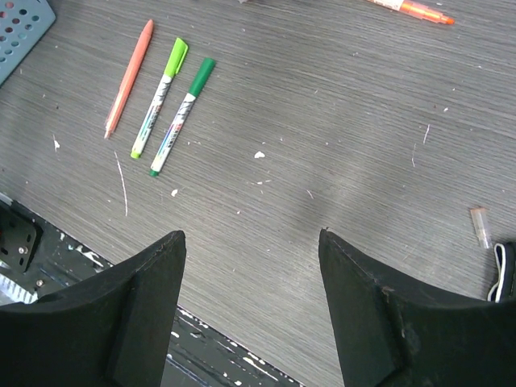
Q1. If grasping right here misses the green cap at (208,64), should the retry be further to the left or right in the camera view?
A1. left

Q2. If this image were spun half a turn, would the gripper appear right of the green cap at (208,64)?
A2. no

